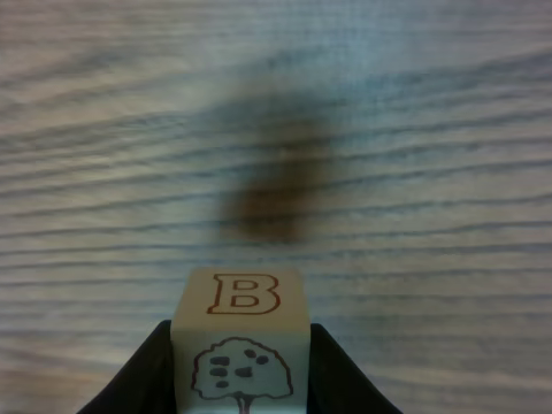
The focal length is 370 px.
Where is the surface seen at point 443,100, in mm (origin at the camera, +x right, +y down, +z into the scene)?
(56, -36, 129)

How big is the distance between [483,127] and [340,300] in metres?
0.08

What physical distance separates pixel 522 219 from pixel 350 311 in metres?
0.07

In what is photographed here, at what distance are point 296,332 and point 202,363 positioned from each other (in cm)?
2.1

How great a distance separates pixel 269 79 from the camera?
0.13 metres

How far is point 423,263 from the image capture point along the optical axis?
0.460 ft

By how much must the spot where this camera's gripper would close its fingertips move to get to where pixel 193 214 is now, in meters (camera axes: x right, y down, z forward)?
(-0.025, -0.032, 0.045)

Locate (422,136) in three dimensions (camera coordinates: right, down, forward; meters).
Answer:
(0.050, -0.024, 0.132)

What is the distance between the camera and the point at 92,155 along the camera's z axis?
0.450 ft

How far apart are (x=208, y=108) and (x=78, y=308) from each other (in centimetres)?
9.8

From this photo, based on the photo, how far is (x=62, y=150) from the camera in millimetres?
137

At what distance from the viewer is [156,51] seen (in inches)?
5.08

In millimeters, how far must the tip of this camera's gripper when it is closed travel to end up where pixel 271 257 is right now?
50

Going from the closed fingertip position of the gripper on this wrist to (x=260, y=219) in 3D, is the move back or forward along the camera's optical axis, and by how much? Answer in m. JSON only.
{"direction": "forward", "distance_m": 0.045}

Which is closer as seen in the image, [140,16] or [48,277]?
[140,16]

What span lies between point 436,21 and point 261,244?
0.10 metres

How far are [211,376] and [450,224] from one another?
0.330 feet

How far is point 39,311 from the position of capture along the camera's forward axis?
151 millimetres

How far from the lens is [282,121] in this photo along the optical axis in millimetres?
132

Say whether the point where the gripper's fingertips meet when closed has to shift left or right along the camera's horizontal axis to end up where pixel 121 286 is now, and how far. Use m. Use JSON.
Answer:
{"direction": "left", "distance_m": 0.056}

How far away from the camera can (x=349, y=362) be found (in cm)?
7.3

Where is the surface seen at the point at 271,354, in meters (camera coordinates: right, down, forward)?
(-0.001, 0.031, 0.079)

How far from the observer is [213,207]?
0.14m
